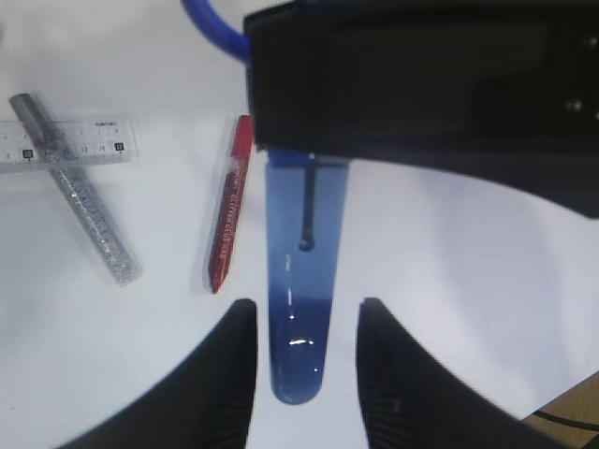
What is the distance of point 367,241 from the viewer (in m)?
0.37

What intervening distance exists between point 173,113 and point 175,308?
0.13 m

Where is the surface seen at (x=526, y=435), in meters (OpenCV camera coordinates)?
(0.031, 0.031, 0.064)

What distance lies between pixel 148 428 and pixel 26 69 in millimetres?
295

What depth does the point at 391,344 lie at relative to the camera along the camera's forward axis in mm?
92

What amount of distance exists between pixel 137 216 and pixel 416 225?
8.85 inches

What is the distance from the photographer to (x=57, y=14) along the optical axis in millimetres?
304

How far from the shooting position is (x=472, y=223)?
1.377 feet

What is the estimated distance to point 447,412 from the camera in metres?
0.07

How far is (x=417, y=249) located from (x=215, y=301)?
17.7 cm

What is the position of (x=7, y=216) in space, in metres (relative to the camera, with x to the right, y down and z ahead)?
(-0.172, 0.004, 0.273)

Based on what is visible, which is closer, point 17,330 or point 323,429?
point 17,330

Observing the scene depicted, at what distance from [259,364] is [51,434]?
0.13 meters

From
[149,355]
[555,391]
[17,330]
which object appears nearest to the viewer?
[17,330]

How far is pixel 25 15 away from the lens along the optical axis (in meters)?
0.30

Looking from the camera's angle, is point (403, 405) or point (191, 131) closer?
point (403, 405)

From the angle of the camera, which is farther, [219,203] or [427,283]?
[427,283]

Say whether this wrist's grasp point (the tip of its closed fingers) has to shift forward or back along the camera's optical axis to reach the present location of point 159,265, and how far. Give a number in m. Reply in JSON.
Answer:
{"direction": "forward", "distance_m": 0.182}

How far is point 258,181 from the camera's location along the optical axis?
34.2 centimetres

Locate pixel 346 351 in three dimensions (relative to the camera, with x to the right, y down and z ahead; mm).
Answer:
(35, 107, 348)

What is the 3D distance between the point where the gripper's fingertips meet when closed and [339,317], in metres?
0.24

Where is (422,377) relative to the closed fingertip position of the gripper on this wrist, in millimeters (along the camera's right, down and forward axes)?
(19, -2, -39)

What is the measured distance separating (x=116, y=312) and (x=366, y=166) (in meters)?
0.22

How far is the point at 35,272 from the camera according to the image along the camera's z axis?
27.4 cm

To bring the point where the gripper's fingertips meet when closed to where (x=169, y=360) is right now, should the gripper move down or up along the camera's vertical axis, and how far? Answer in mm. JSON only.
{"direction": "down", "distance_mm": 65}

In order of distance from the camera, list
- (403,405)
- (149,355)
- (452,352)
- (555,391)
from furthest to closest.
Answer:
(555,391)
(452,352)
(149,355)
(403,405)

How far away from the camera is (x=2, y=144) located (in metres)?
0.27
